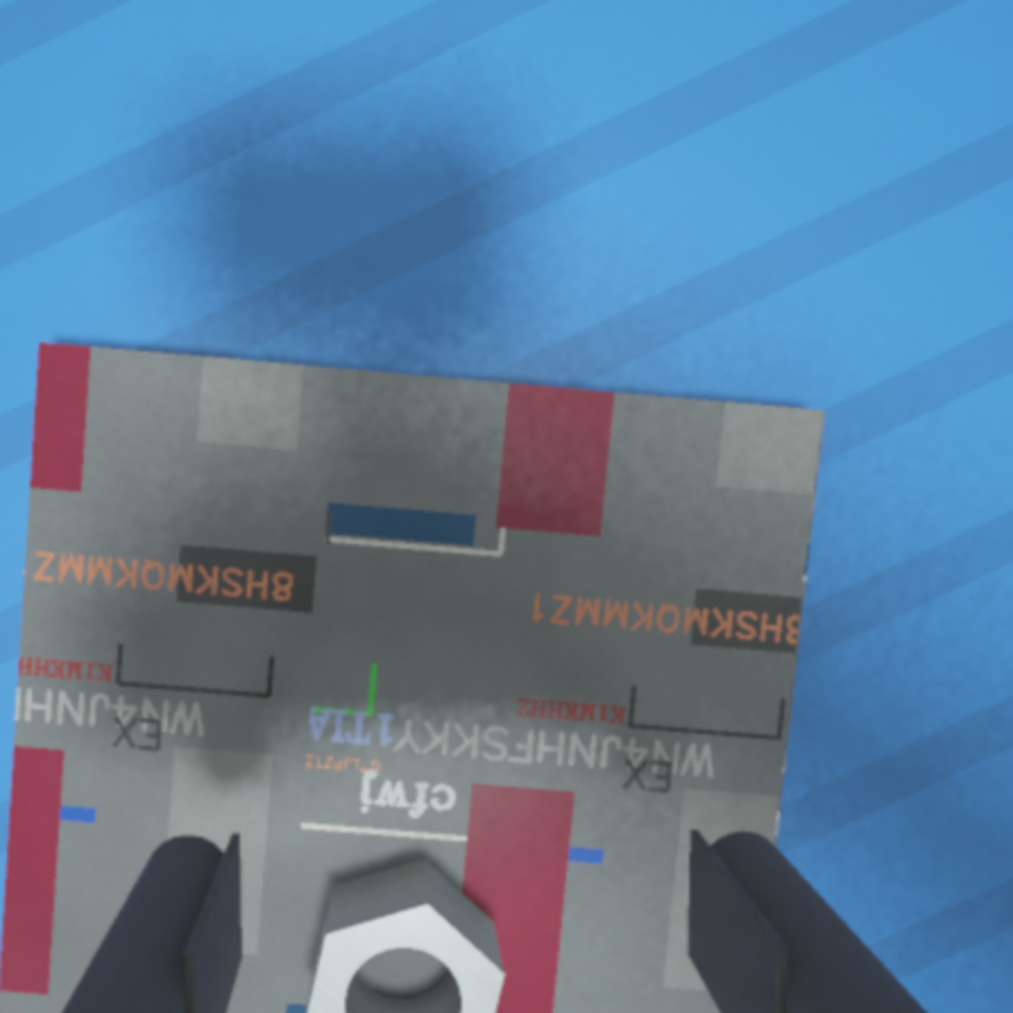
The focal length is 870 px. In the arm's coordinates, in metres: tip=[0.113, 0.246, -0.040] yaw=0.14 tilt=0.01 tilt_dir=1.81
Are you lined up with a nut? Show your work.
Nut: pixel (404, 921)
Going straight down, the gripper lands at: (447, 775)
Error right in the picture ≈ -0.009 m
Error up in the picture ≈ -0.019 m
Picture right, in the arm's axes = (cos(yaw), sin(yaw)) = (cos(0.14), sin(0.14)) = (0.990, 0.140)
Picture up, in the arm's axes = (-sin(yaw), cos(yaw)) = (-0.140, 0.990)
Move = error right × picture right + error up × picture up = -0.009 × (0.990, 0.140) + (-0.019) × (-0.140, 0.990) = (-0.006, -0.020) m
Goal = tip + move = (0.113, 0.246) + (-0.006, -0.020) = (0.107, 0.226) m
Distance to move = √((-0.006)² + (-0.020)²) = 0.021 m
Lined up (within 0.02 m)? 0.021 ≥ 0.02, so no
